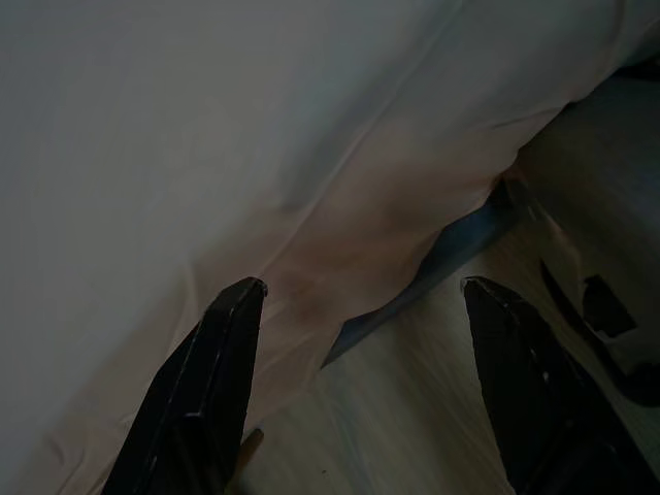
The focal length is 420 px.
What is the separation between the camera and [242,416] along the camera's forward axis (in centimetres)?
8.9

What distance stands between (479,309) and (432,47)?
89 mm

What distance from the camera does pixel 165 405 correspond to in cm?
7.0

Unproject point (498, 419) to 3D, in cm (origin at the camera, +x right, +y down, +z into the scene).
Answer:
(3.4, 3.6, 8.6)

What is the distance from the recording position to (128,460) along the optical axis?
0.063m

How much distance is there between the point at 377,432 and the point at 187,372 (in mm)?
589

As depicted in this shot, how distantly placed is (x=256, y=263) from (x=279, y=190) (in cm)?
3.2

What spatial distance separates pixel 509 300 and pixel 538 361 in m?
0.018

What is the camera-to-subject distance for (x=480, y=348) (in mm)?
100

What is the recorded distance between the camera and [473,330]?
106mm

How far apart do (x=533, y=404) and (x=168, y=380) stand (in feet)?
0.214

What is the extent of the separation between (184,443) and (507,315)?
6.6cm

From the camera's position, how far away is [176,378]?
0.243 feet

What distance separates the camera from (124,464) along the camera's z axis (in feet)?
0.208

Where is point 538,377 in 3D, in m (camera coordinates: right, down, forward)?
(0.036, 0.023, 0.074)

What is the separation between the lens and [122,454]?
0.065 metres

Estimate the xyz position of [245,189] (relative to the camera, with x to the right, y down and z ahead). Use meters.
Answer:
(-0.030, -0.020, 0.145)

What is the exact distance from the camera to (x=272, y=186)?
5.73 inches
